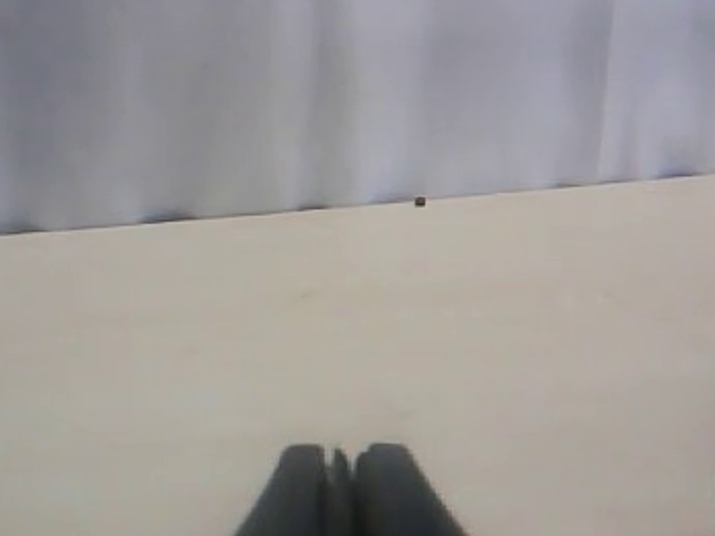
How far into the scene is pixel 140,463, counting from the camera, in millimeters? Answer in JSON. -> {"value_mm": 452}
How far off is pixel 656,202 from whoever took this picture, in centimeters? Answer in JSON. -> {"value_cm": 66.2}
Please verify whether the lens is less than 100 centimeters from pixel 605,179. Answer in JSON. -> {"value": true}
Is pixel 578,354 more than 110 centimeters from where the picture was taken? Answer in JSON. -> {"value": false}
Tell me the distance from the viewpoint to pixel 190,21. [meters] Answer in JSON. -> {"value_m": 0.611}
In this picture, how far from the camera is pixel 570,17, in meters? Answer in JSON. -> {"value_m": 0.631}
